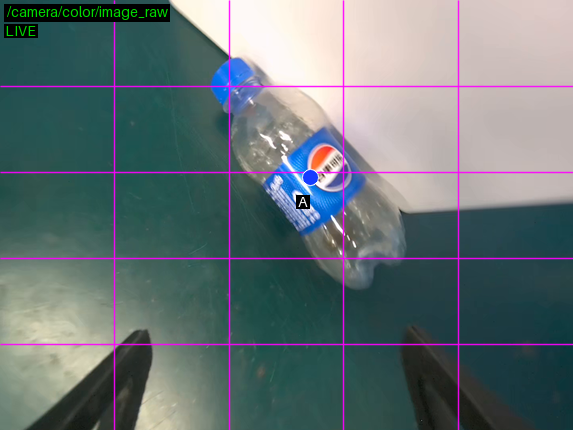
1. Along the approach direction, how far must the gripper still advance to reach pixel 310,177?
Approx. 8.0 centimeters
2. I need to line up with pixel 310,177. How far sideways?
Right 2.7 centimeters
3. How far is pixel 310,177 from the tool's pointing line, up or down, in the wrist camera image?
Up 2.5 centimeters
